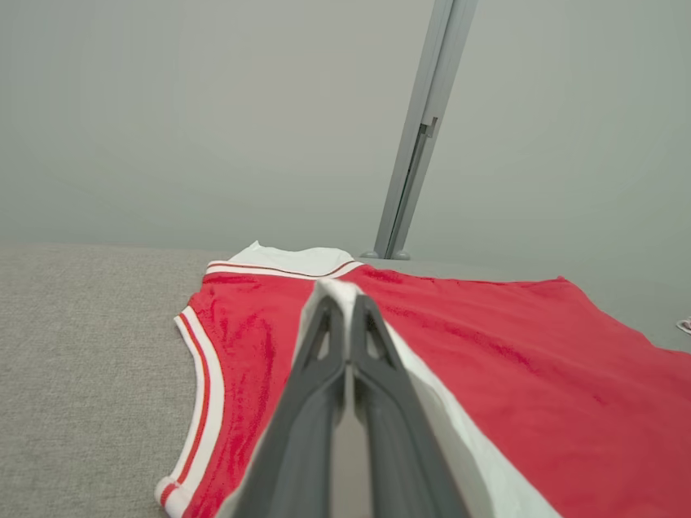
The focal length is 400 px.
depth reading for point (223, 218)	0.70 m
deeper object, point (664, 274) vs point (34, 406)	Point (664, 274)
distance from camera to point (646, 182)	0.87 m
point (261, 123) distance to camera	0.64 m
nearer to lens (point (490, 331) / point (552, 159))	Point (490, 331)
distance point (490, 331) to point (552, 159)	0.60 m
